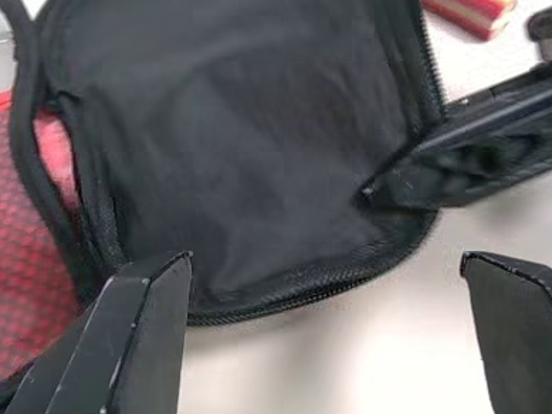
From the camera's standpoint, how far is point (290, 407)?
0.525 ft

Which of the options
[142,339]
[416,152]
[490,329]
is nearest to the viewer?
[142,339]

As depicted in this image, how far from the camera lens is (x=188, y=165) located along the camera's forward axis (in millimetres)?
183

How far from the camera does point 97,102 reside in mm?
200

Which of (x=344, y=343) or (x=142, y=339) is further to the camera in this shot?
(x=344, y=343)

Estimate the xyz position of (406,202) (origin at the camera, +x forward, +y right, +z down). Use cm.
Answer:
(16.9, 4.0, -0.1)

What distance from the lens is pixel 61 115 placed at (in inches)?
8.02

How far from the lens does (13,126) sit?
0.663 ft

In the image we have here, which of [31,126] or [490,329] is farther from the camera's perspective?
[31,126]

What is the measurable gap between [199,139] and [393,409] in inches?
4.12

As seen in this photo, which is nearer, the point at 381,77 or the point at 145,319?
the point at 145,319

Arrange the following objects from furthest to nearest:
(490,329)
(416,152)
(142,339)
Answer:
(416,152) → (490,329) → (142,339)

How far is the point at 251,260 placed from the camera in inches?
6.85

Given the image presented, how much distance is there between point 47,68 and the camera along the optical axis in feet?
0.71

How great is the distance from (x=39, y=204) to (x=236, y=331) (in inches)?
3.06

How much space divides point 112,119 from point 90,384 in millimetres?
146

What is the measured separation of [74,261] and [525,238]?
156mm

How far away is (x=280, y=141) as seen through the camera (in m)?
0.18

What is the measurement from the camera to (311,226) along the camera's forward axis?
17.8 centimetres

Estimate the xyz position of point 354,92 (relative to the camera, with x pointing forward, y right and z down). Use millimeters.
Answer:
(186, 26, -38)

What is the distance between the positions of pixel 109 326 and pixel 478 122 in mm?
127

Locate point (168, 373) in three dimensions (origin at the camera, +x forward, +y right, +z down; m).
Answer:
(0.082, -0.016, 0.025)

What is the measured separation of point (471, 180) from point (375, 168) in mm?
31
